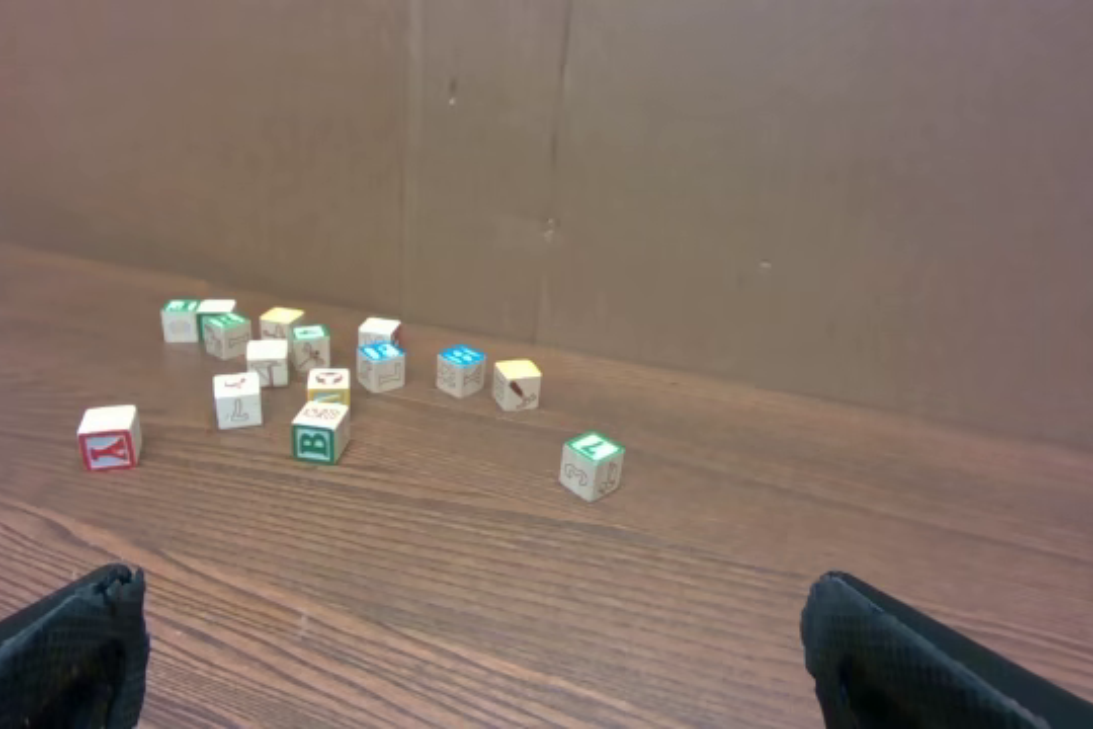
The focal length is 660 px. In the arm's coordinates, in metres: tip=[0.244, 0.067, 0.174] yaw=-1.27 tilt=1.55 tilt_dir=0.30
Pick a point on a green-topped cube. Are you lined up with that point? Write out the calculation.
Green-topped cube: pixel (592, 464)
Spot straight below the gripper: below the picture
Offset right in the picture ≈ 0.072 m
Offset up in the picture ≈ 0.277 m
Picture right, in the arm's axes = (cos(yaw), sin(yaw)) = (cos(-1.27), sin(-1.27)) = (0.296, -0.955)
Picture up, in the arm's axes = (-sin(yaw), cos(yaw)) = (0.955, 0.296)
Move = offset right × picture right + offset up × picture up = 0.072 × (0.296, -0.955) + 0.277 × (0.955, 0.296) = (0.286, 0.013) m
New position = tip + move = (0.244, 0.067) + (0.286, 0.013) = (0.530, 0.080) m
Length of the move = √(0.286² + 0.013²) = 0.286 m
Lined up (within 0.02 m)? 0.286 ≥ 0.02, so no
